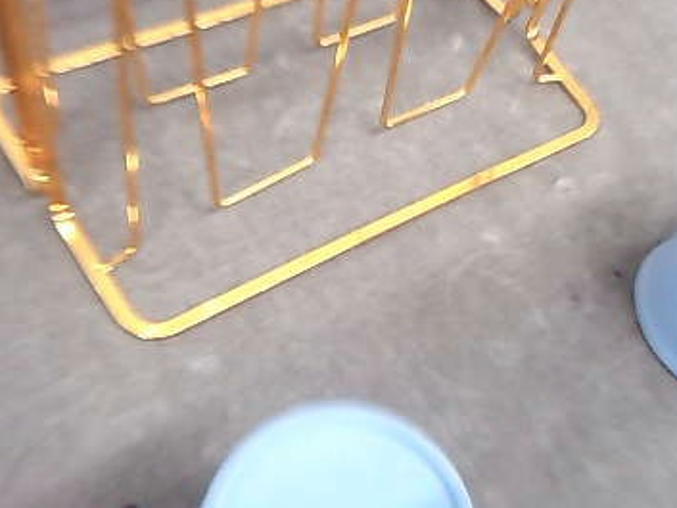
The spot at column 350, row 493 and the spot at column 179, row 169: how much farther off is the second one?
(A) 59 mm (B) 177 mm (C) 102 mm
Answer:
B
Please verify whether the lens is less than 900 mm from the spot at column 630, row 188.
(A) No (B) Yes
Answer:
B
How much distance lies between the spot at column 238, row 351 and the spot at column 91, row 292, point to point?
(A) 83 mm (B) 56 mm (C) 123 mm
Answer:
B
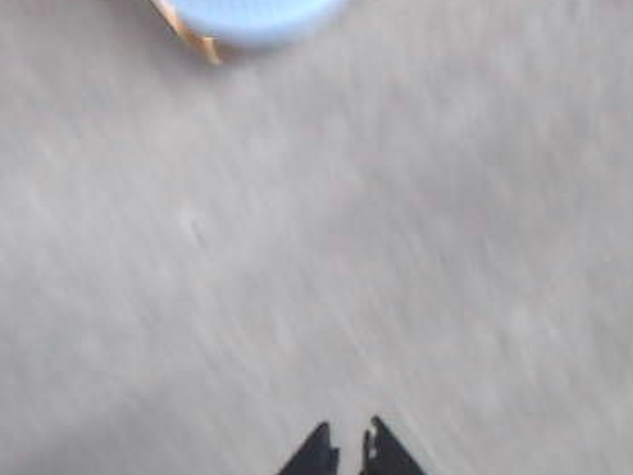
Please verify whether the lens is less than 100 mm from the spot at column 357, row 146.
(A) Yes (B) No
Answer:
B
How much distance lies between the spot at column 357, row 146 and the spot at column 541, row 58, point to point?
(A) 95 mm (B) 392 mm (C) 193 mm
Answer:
A
